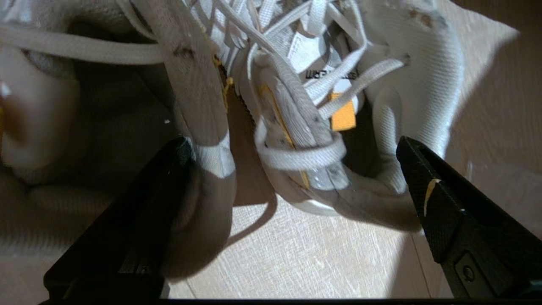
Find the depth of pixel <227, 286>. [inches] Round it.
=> 9in
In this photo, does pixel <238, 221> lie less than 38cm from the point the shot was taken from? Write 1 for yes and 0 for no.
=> 1
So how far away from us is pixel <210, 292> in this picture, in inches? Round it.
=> 9in
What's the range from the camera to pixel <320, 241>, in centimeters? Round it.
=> 25cm
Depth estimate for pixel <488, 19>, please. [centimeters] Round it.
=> 26cm
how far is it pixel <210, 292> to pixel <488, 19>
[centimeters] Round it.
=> 37cm
